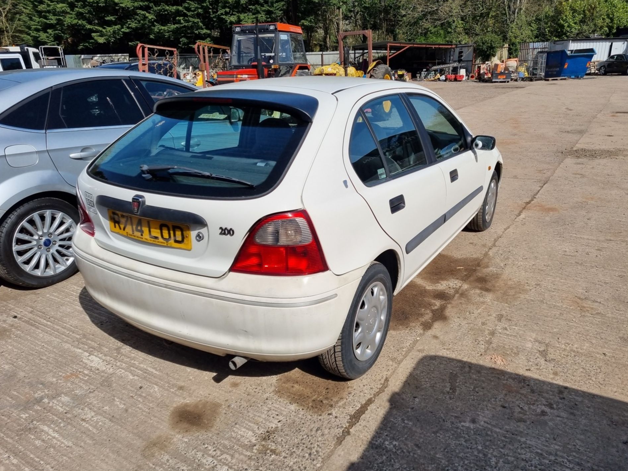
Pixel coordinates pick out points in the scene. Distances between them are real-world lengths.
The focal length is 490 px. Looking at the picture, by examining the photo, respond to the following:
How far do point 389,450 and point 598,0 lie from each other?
7.43 feet

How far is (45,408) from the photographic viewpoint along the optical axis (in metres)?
2.48

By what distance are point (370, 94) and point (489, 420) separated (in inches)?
75.7

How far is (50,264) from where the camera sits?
350 centimetres

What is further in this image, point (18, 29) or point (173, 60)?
point (18, 29)

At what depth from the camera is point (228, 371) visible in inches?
113

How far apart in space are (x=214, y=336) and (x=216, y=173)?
78 cm

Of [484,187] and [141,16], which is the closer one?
[484,187]

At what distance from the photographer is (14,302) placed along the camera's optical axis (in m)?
3.22

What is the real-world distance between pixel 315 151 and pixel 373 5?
4263 centimetres

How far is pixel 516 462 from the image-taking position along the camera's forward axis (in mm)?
2162

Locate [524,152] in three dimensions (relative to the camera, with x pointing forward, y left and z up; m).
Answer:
(8.72, -3.72, 1.46)

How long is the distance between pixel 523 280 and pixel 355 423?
2.04 meters

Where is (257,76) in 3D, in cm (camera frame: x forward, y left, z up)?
(1649, 190, 531)

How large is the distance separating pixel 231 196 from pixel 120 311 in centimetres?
95

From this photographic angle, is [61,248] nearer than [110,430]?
No

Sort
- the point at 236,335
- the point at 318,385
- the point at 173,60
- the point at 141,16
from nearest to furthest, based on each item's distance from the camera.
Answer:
the point at 236,335, the point at 318,385, the point at 173,60, the point at 141,16

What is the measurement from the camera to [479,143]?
407cm

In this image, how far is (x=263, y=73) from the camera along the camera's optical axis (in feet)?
52.9

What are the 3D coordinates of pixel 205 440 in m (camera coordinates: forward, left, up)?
(2.35, 0.52, -0.98)

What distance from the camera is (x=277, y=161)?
235 centimetres

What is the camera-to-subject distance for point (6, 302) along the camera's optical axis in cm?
270

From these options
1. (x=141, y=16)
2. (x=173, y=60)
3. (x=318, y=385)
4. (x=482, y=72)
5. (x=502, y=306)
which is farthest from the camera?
(x=141, y=16)
